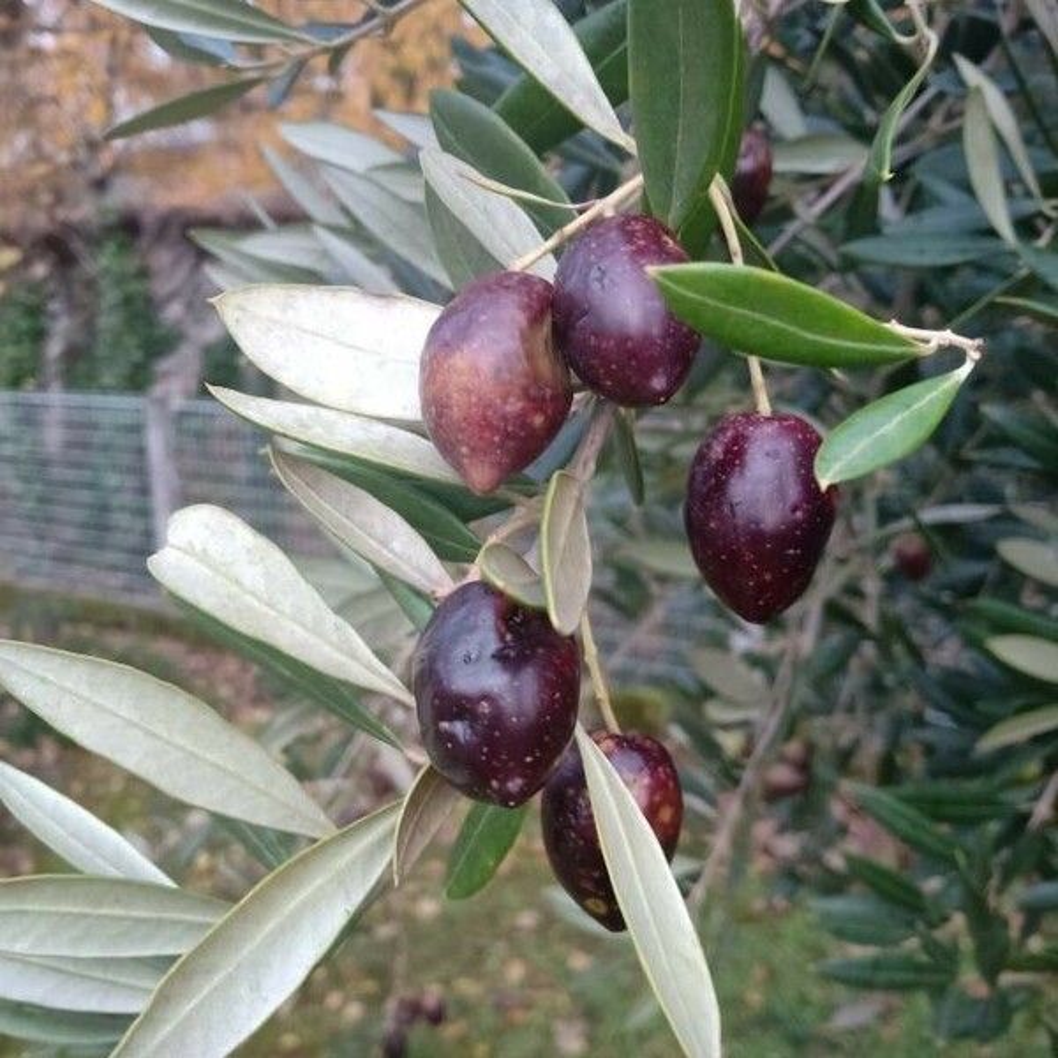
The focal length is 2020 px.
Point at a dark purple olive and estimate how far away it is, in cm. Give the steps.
Pixel: (494, 693)
Edges: (480, 582), (508, 806)
Size in the image = √((508 - 480)² + (806 - 582)²) = 226 px
True size ≈ 2.4 cm
Distance = focal length × true size / size in the image = 2020 × 2.4 / 226 = 21.5 cm
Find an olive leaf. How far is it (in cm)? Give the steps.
Pixel: (778, 316)
Edges: (655, 277), (916, 355)
Size in the image = √((916 - 655)² + (355 - 277)²) = 272 px
True size ≈ 2.7 cm
Distance = focal length × true size / size in the image = 2020 × 2.7 / 272 = 20.1 cm
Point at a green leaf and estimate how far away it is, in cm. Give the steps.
Pixel: (261, 947)
Edges: (113, 1057), (395, 820)
Size in the image = √((395 - 113)² + (1057 - 820)²) = 368 px
True size ≈ 4.2 cm
Distance = focal length × true size / size in the image = 2020 × 4.2 / 368 = 23.1 cm
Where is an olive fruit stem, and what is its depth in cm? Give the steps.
Pixel: (737, 258)
Edges: (718, 175), (764, 413)
Size in the image = √((764 - 718)² + (413 - 175)²) = 242 px
True size ≈ 2.7 cm
Distance = focal length × true size / size in the image = 2020 × 2.7 / 242 = 22.5 cm
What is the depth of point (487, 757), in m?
0.215
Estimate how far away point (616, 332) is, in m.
0.212
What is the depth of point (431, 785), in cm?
23.2
